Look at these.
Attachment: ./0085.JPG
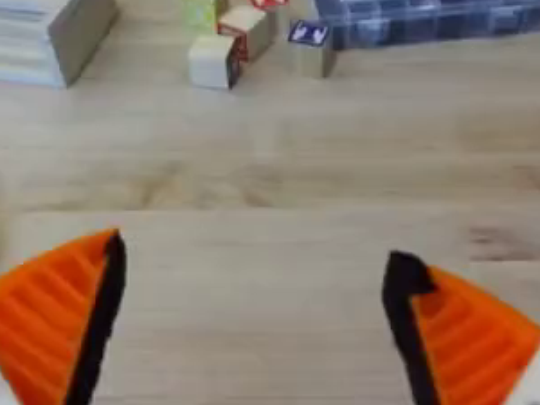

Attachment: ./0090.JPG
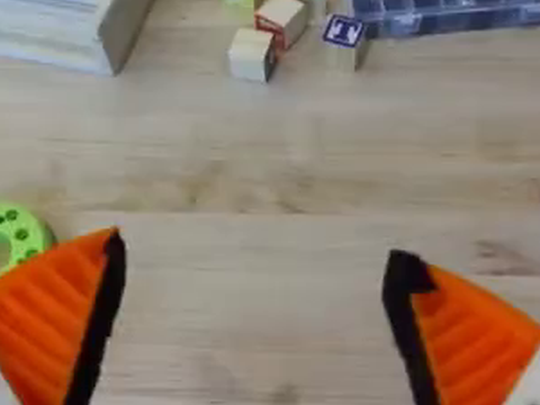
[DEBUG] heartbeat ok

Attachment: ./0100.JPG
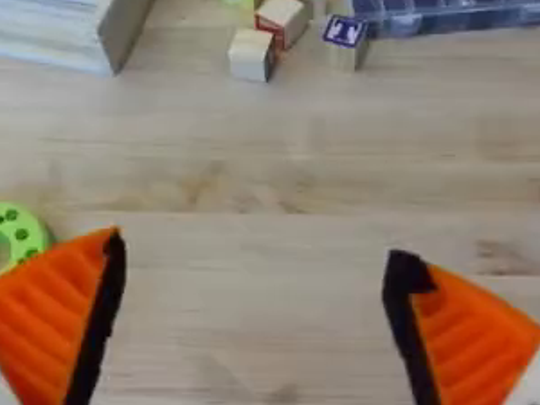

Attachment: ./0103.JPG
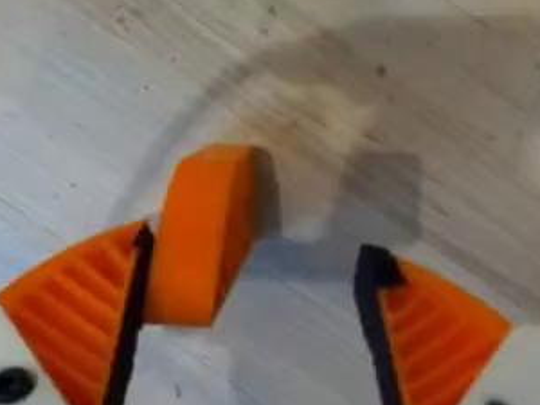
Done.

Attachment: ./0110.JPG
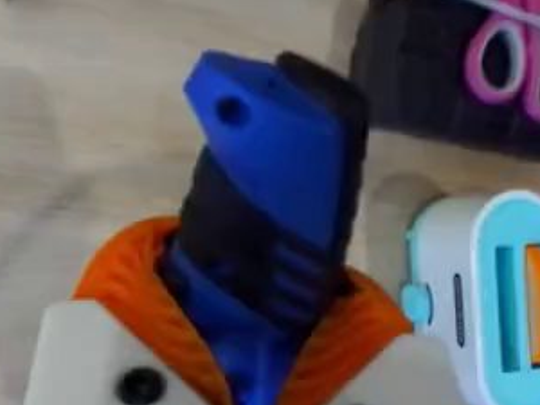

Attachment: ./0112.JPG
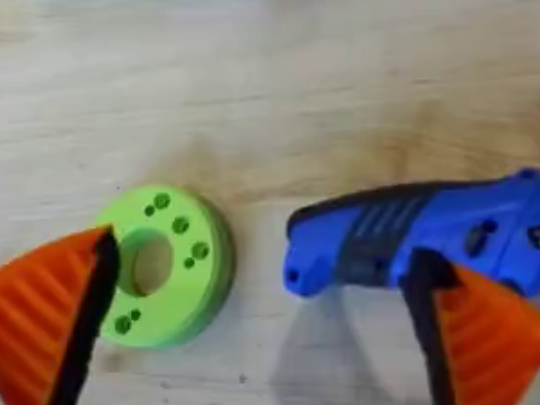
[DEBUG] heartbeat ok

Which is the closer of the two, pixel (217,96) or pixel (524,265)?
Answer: pixel (524,265)
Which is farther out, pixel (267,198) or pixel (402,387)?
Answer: pixel (267,198)
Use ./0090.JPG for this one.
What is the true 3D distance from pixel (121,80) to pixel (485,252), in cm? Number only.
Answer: 32.0
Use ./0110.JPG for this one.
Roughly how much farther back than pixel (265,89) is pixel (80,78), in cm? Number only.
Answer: 24.4
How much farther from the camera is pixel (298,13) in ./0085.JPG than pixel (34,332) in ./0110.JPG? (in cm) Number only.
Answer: 18.1
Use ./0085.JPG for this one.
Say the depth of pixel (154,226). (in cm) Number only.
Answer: 42.3
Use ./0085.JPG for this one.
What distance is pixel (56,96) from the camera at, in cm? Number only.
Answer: 51.1
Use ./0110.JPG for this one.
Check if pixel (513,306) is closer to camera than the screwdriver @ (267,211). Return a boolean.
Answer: False
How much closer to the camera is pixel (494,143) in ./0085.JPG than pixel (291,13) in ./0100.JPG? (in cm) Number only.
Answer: 7.4
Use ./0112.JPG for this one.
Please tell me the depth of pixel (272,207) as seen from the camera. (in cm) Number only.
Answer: 35.0
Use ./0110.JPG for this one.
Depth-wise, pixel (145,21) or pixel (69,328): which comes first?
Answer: pixel (69,328)
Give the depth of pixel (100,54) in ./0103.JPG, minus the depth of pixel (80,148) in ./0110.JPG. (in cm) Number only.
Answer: -15.1
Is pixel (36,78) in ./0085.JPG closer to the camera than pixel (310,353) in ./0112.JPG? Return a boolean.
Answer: False
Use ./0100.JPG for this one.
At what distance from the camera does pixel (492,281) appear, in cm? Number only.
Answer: 45.5
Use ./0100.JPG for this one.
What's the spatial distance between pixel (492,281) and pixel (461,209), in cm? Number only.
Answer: 5.7
